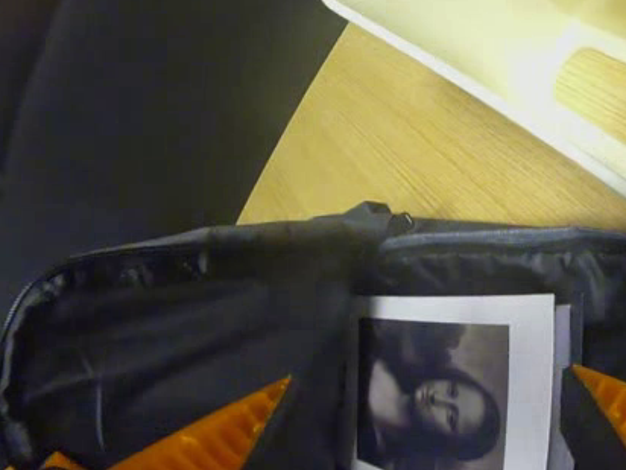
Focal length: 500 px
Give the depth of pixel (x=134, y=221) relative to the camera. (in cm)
Its depth is about 59.5 centimeters.
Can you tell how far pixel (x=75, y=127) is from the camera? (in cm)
I'd say 47.6 centimeters.
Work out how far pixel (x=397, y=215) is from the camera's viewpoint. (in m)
0.379 meters from the camera.
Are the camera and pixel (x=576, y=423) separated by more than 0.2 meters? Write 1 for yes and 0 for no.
0
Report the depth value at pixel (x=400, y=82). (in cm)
The camera is 43.5 centimeters from pixel (x=400, y=82).
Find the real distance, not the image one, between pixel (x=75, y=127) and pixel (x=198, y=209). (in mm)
That's roughly 219 millimeters.
